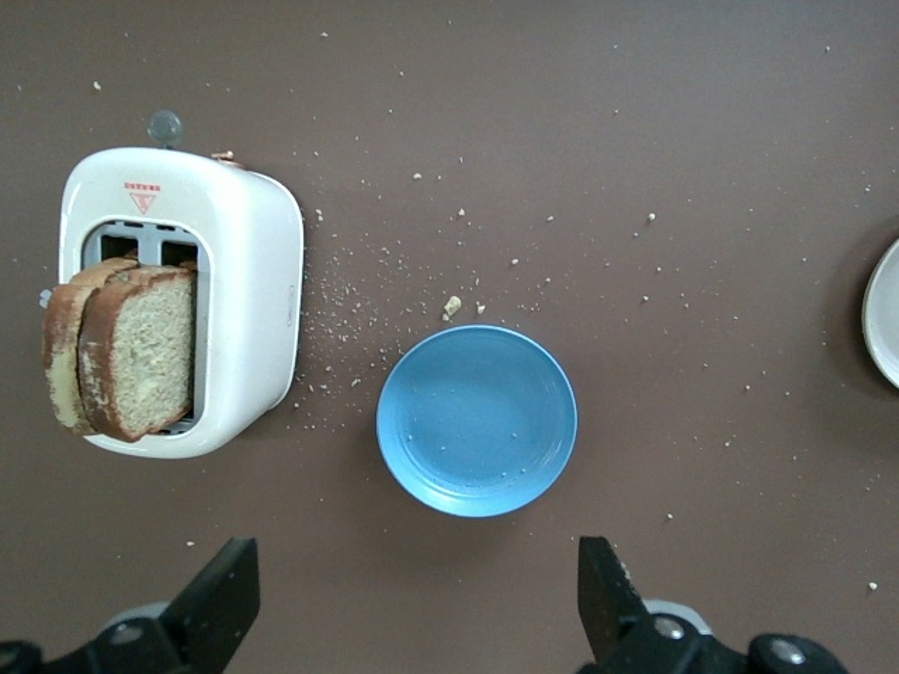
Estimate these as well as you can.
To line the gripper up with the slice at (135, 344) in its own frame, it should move 19cm left and 5cm up.
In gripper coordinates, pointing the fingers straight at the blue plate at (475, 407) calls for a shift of 3cm right and 4cm down.
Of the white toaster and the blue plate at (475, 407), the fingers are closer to the white toaster.
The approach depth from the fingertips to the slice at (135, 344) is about 17cm.
